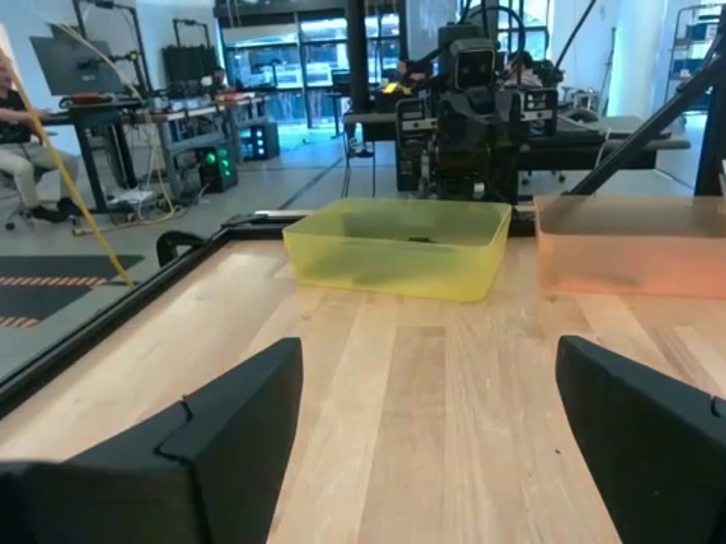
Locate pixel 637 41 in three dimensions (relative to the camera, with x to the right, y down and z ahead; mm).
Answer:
(2512, -2110, 4336)

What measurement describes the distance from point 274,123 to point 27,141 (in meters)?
2.309

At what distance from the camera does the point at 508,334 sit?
18.03 inches

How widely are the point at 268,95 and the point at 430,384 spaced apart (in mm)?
5257

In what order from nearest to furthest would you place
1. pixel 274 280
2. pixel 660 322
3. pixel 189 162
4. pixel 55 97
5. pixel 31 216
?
pixel 660 322 < pixel 274 280 < pixel 55 97 < pixel 31 216 < pixel 189 162

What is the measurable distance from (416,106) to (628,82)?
16.030ft

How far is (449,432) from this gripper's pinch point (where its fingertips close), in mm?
254

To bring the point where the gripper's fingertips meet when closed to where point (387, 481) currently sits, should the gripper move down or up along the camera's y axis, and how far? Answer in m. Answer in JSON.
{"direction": "down", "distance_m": 0.112}

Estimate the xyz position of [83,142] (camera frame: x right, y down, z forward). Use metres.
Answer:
(-2.302, -1.068, 4.151)

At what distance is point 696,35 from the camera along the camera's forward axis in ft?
13.807

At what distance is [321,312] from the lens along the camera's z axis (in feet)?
1.754

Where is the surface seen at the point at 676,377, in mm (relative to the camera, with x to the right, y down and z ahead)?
(251, 84, 376)

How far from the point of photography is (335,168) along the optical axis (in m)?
5.490

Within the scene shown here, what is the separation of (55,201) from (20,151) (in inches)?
18.53

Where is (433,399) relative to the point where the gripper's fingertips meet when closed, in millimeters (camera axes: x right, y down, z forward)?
(39, 79, 268)

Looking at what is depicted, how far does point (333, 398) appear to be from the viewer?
39.0 centimetres

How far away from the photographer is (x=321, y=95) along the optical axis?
5.268m

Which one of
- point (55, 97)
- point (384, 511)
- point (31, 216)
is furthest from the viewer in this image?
point (31, 216)

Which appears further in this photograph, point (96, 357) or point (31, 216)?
point (31, 216)

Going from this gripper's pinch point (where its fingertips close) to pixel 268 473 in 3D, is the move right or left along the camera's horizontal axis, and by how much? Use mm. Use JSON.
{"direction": "left", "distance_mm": 32}

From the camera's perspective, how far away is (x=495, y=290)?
55.0cm

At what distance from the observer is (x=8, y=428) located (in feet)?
1.270

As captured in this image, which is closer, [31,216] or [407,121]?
[407,121]

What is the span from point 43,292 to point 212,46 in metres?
3.219

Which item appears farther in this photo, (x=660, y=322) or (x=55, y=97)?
(x=55, y=97)

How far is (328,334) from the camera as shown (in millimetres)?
490

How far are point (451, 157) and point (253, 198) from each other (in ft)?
13.873
